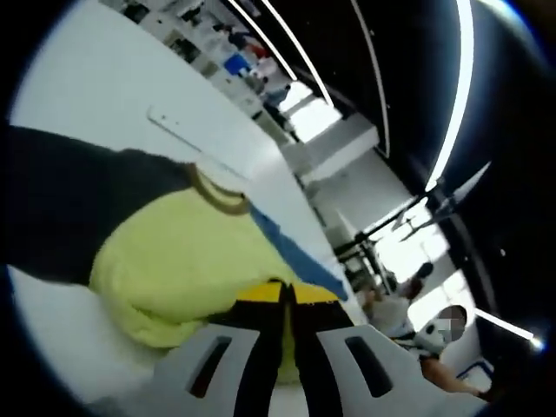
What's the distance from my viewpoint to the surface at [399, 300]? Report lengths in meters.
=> Around 1.31 m
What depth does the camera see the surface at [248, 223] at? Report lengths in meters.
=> Around 0.30 m
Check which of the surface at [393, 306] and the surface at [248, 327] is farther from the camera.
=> The surface at [393, 306]
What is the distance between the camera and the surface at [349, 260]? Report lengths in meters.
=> Around 2.05 m
